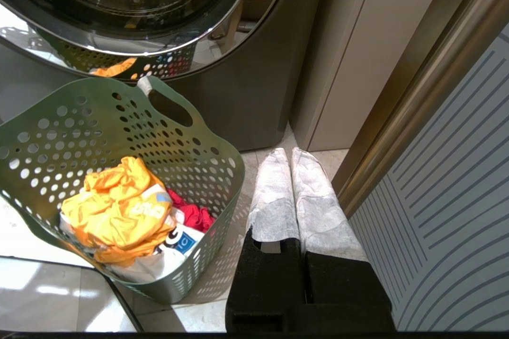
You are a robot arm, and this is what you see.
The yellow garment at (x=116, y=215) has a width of eight inches.
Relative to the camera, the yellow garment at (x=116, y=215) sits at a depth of twenty-five inches.
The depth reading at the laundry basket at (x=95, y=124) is twenty-five inches.
